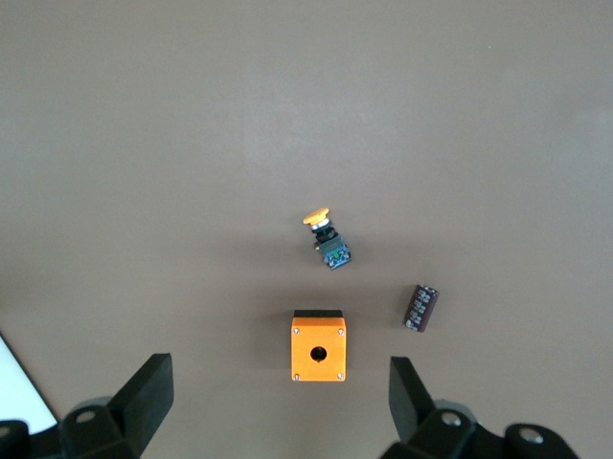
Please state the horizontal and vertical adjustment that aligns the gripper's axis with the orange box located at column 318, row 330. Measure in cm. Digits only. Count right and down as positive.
[+2.6, +10.9]

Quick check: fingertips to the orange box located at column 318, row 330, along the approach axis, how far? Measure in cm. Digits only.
31.5

